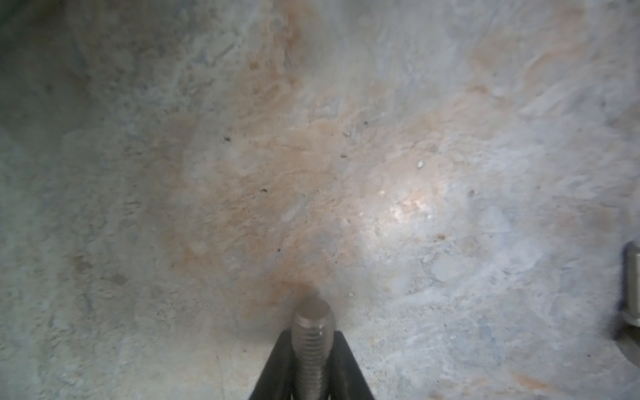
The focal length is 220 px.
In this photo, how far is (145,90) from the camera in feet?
0.21

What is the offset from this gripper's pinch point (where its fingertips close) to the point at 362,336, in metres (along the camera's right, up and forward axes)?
(0.024, -0.001, 0.006)

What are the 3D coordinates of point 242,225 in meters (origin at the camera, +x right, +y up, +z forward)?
(-0.024, -0.005, 0.079)

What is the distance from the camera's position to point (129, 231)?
7.8 centimetres

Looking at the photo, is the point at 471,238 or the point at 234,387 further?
the point at 234,387

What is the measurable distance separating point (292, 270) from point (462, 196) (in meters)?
0.07

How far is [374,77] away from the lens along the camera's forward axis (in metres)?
0.07

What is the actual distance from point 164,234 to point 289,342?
0.06 m

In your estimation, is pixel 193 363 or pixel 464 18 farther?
pixel 193 363

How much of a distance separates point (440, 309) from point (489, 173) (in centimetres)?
5.6

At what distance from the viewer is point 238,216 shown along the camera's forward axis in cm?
7.8

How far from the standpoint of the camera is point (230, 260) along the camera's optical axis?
8.4 centimetres

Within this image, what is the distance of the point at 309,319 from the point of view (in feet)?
0.28

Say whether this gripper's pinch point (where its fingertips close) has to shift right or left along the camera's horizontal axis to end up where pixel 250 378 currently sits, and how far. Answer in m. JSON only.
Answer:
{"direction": "left", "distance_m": 0.027}

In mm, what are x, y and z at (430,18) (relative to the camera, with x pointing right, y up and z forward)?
(33, 49, 60)

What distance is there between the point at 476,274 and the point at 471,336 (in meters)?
0.03

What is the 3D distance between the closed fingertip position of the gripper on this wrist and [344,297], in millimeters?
24

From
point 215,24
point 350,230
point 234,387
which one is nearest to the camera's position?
point 215,24

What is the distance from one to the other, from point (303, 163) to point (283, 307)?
5.6 cm

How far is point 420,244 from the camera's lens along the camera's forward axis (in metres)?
0.09

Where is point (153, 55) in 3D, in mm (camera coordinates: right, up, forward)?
(-42, 40, 60)

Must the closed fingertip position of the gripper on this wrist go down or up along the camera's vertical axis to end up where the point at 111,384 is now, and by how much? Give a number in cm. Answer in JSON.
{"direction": "down", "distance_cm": 2.5}

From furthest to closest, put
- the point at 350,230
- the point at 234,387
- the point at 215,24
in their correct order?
the point at 234,387 → the point at 350,230 → the point at 215,24

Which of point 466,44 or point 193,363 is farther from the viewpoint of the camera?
point 193,363

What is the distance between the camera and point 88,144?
6.7 cm

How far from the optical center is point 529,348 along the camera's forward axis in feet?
0.35

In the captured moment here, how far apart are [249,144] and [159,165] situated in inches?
1.14
